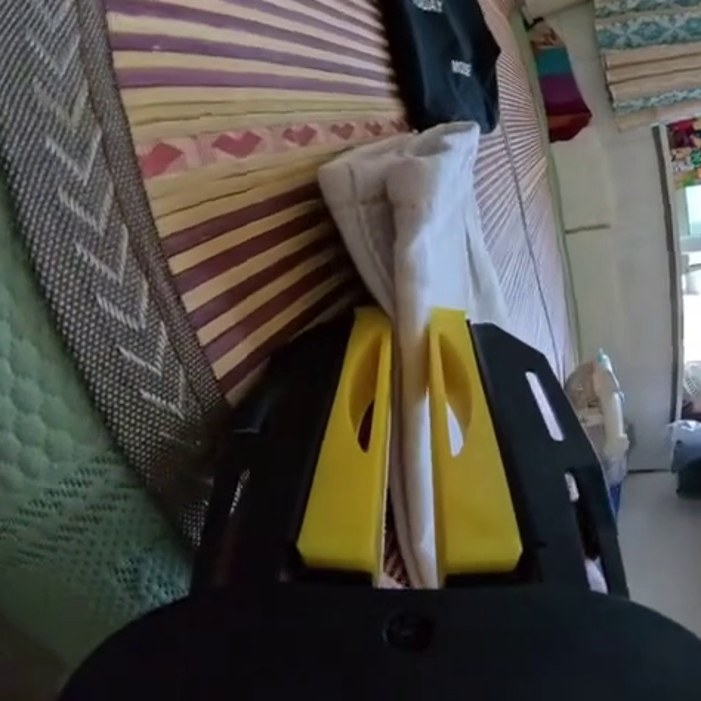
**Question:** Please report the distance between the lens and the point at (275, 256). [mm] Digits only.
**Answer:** 186

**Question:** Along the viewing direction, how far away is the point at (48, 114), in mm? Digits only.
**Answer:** 91

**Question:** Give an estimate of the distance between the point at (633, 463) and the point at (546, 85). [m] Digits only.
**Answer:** 2.690

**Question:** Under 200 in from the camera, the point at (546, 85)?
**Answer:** yep

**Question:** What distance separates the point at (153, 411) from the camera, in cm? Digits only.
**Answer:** 13.5

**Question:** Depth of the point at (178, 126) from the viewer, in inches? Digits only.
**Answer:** 5.3

